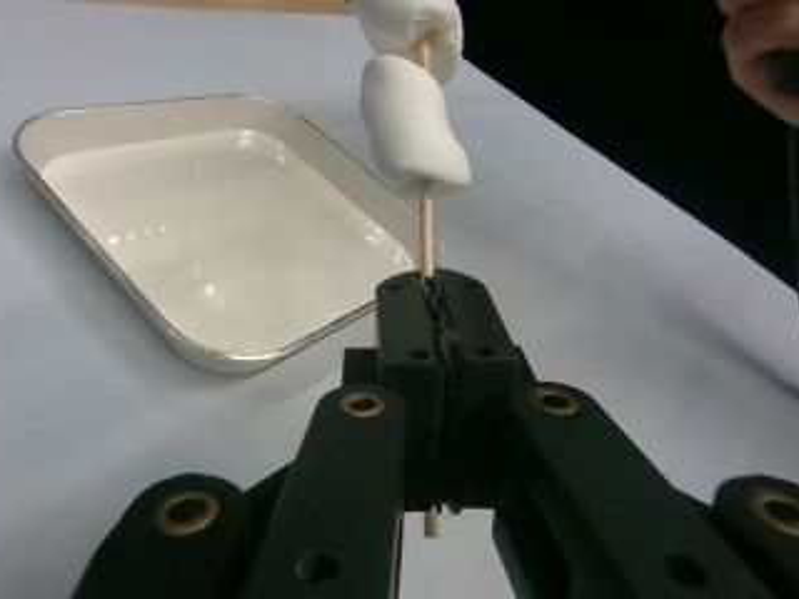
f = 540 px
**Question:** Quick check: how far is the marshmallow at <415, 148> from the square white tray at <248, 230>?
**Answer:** About 5.7 in.

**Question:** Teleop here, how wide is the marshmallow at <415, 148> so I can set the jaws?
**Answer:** 0.8 in

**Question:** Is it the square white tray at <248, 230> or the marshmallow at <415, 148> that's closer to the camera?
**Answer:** The marshmallow is closer to the camera.

